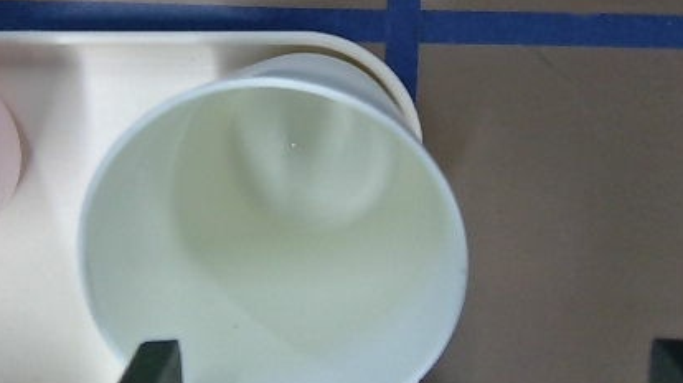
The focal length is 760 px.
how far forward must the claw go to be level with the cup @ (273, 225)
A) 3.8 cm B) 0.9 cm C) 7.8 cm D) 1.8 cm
C
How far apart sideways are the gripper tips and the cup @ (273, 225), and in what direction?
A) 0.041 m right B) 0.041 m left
B
